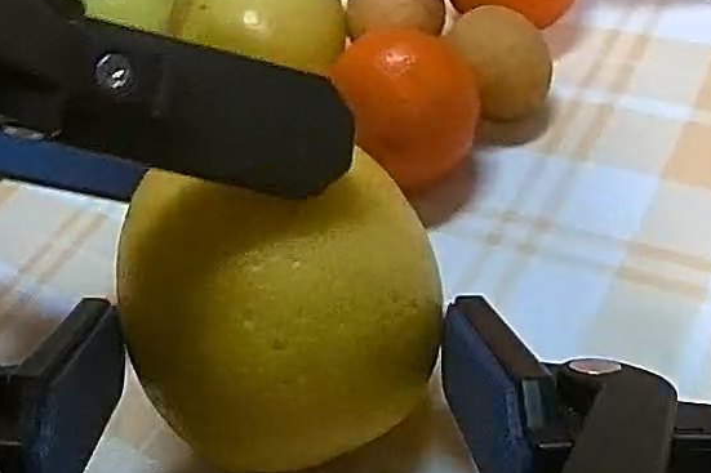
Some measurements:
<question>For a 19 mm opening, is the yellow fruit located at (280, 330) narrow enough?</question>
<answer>no</answer>
